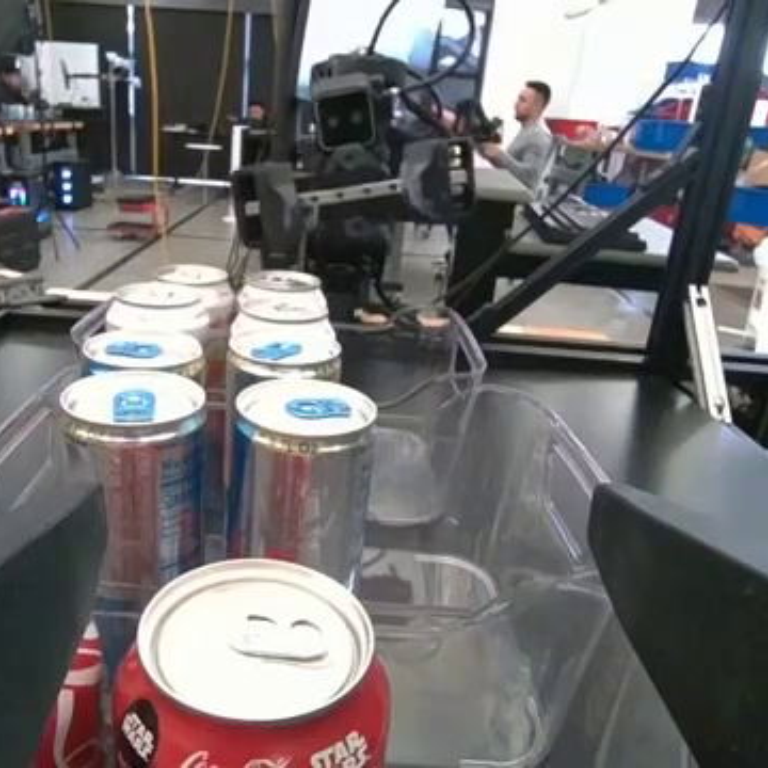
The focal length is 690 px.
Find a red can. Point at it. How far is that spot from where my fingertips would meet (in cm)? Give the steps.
Where the fingertips would meet: at (364, 512), depth ≈ 11.0 cm
Red can: at (254, 681), depth ≈ 14.4 cm
Ahead = object depth − fingertip depth = 14.4 − 11.0 = 3.4 cm
Right of the fingertips ≈ -2.0 cm
Down from the fingertips ≈ 4.2 cm
Straight-line distance = √(ahead² + right² + down²) = √(3.4² + (-2.0)² + 4.2²) = 5.8 cm
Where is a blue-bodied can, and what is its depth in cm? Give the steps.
Pixel: (306, 419)
Edge pixels: (232, 475), (371, 487)
Apparent size = √((371 − 232)² + (487 − 475)²) = 140 px
Actual size ≈ 5.0 cm
Depth = focal length × actual size ÷ apparent size = 690 × 5.0 ÷ 140 = 24.6 cm
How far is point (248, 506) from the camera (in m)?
0.244
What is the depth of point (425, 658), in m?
0.329
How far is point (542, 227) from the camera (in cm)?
110.1
